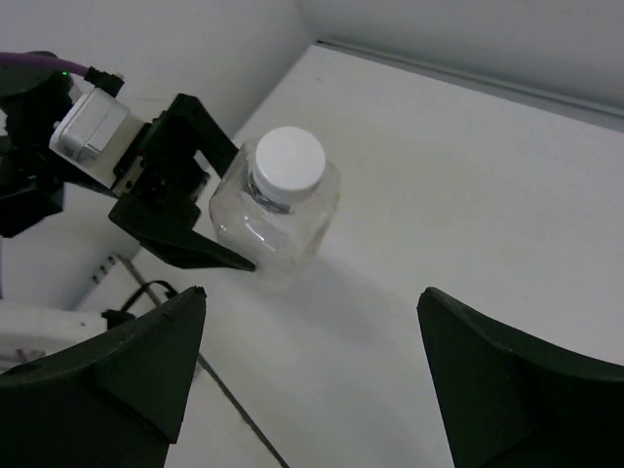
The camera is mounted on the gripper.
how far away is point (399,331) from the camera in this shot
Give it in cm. That's 58.0 cm.
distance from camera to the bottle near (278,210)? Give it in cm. Looks like 23.6 cm.
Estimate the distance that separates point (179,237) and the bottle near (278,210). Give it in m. About 0.108 m apart.
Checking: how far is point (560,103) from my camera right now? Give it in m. Looks like 0.636 m.
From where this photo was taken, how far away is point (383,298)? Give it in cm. About 61.2 cm.
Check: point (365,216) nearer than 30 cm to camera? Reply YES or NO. NO
